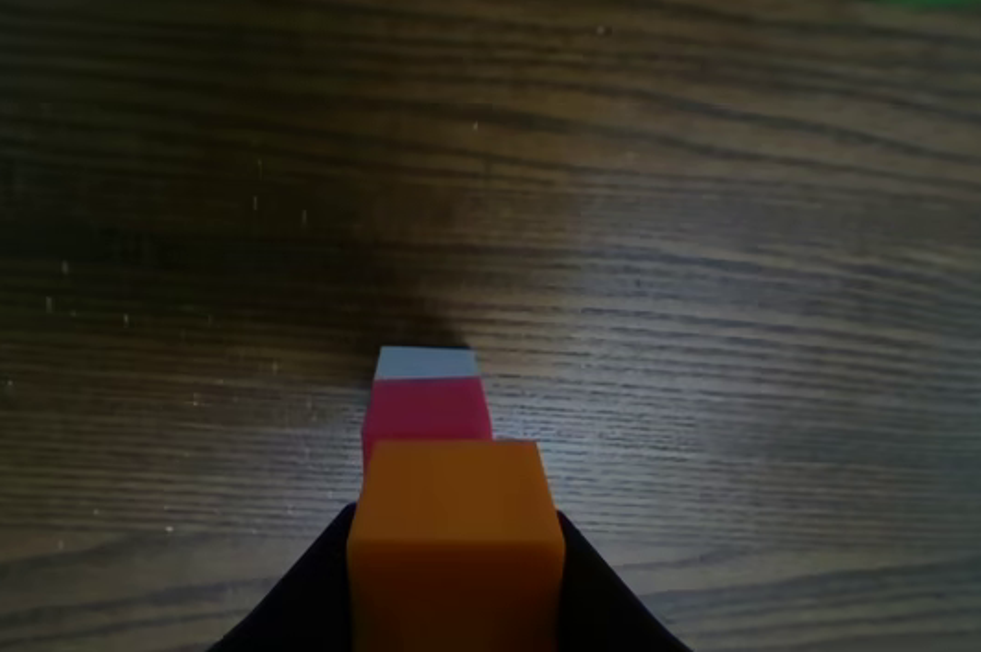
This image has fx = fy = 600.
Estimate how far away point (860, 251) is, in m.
0.165
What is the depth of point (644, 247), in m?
0.163
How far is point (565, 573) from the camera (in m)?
0.074
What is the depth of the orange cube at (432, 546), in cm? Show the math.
Physical size ≈ 2.6 cm
Edges: (349, 546), (563, 546)
Size in pixels = 563 - 349 = 214 px
Depth = focal length * physical size / size in pixels = 600 * 2.6 / 214 = 7.3 cm
